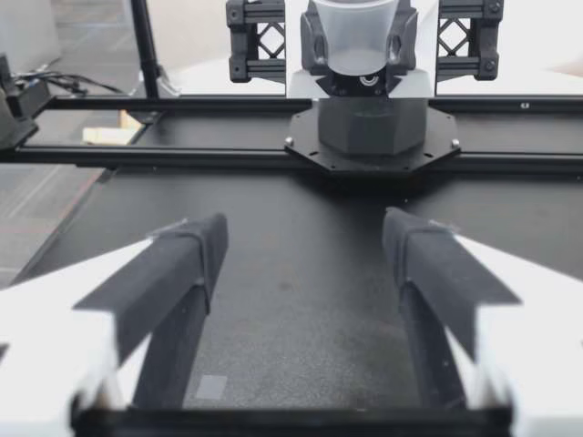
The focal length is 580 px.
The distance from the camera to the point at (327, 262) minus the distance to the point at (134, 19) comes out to -0.266 metres.
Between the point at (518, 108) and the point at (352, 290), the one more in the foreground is the point at (352, 290).
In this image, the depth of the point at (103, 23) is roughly 4.565 metres.
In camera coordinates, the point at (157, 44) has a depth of 0.871 metres.
